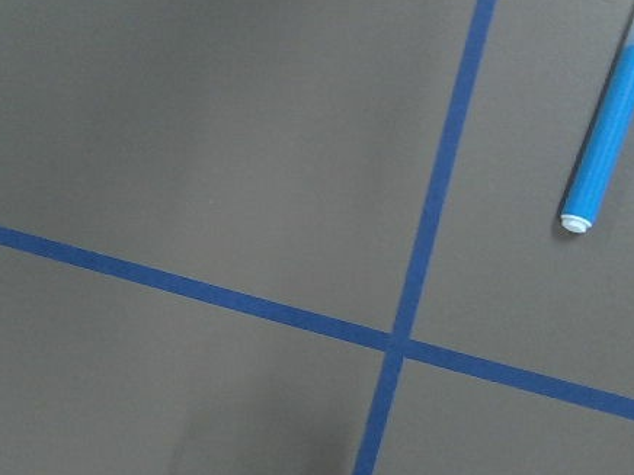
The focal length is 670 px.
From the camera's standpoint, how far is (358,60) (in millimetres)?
368

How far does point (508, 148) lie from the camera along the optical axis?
35.4cm

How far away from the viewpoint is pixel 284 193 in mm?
366

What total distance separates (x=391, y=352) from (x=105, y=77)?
8.68 inches

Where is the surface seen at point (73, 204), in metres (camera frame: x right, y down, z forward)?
(-0.136, -0.019, 0.379)

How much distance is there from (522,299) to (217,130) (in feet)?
0.613

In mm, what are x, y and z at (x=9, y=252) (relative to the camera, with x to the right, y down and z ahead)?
(-173, 8, 381)

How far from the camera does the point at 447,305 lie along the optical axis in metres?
0.350

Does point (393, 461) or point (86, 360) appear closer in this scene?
point (393, 461)

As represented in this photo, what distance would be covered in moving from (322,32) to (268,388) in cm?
19.5

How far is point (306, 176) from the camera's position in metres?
0.365

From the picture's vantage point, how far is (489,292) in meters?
0.348

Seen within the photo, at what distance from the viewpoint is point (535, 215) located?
1.145ft

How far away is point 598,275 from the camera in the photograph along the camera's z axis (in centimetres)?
34.3

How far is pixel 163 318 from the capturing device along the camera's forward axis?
1.205 ft

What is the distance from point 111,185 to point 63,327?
8.3 centimetres

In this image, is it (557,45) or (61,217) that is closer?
(557,45)

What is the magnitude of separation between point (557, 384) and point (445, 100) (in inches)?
6.23

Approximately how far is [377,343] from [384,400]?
0.030m

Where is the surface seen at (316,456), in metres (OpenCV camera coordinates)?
(0.000, 0.115, 0.350)
